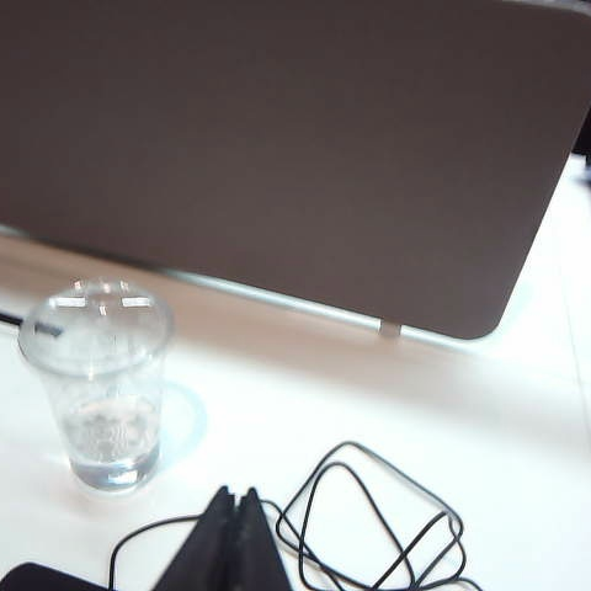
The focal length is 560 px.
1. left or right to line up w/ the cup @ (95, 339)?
The answer is left.
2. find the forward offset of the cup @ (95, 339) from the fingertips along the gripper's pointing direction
0.226 m in the pointing direction.
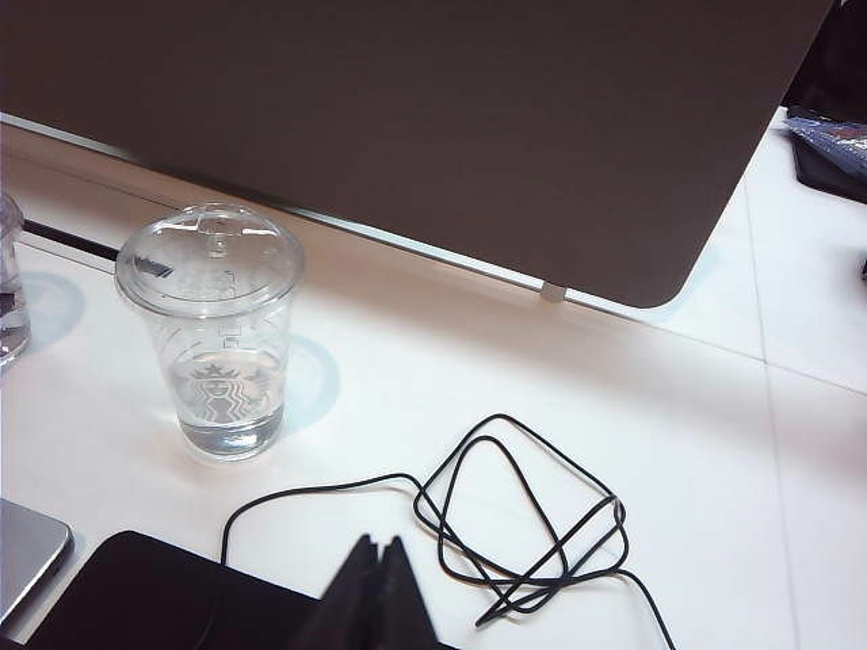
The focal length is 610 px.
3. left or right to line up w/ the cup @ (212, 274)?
The answer is left.
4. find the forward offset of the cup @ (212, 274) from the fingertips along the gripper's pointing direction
0.228 m in the pointing direction.
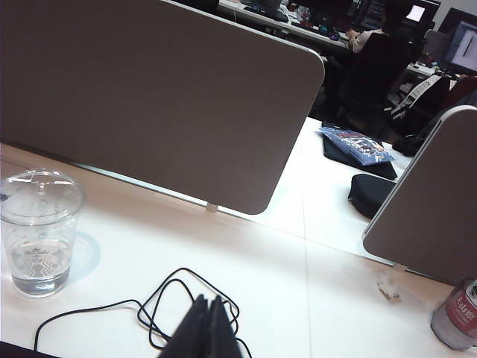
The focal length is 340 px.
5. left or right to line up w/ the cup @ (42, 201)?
The answer is left.
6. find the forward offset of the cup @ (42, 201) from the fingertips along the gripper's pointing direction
0.243 m in the pointing direction.
